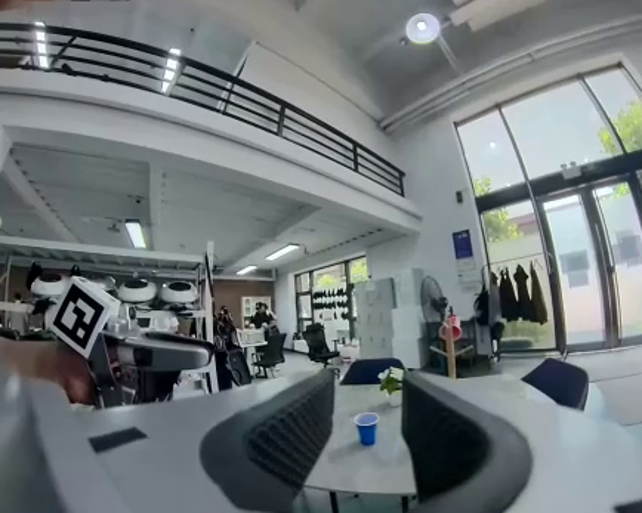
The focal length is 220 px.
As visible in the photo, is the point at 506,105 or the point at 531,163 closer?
the point at 531,163

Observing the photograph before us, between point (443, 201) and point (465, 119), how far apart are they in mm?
1877

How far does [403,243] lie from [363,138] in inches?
83.20

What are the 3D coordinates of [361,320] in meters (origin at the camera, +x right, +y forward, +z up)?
(0.750, 4.093, -1.216)

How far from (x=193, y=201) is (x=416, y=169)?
3864 millimetres

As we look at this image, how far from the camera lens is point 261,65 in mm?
2710

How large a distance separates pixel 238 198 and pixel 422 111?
3.653 meters

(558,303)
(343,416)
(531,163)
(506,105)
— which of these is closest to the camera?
(343,416)

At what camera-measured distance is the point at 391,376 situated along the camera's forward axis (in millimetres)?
740

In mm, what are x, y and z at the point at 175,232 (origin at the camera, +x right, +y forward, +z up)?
(-2691, 3905, 434)

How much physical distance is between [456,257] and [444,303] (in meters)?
1.012

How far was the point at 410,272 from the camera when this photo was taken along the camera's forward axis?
3.469 m

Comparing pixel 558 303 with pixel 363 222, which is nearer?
pixel 558 303

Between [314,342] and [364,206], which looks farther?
[314,342]

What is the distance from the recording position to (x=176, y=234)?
13.040 ft

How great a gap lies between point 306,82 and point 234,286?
16.229 ft

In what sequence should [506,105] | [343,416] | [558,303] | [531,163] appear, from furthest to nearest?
1. [506,105]
2. [531,163]
3. [558,303]
4. [343,416]

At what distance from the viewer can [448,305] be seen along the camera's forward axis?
10.294ft

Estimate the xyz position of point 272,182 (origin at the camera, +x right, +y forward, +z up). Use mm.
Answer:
(-490, 2199, 731)

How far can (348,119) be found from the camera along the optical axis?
3687 mm

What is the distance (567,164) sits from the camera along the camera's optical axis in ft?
6.363

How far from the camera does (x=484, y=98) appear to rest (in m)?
2.831

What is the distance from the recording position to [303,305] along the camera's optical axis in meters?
5.881
